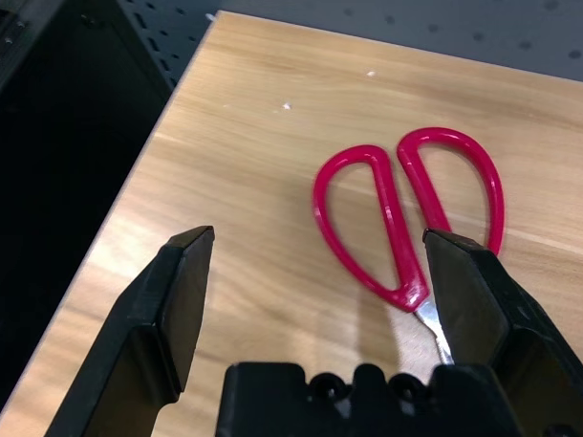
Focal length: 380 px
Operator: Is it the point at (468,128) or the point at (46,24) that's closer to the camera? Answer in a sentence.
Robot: The closer one is the point at (468,128).
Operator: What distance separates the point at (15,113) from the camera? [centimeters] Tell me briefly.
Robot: 39.2 cm from the camera.
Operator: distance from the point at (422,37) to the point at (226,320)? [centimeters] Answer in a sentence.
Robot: I'd say 17.8 cm.
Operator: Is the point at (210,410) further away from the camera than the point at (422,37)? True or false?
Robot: False
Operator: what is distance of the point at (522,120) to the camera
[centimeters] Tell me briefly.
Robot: 19.2 cm, roughly.
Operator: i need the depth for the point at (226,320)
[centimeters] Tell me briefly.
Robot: Approximately 16.9 cm.
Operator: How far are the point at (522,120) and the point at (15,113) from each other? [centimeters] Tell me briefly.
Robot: Roughly 45.5 cm.
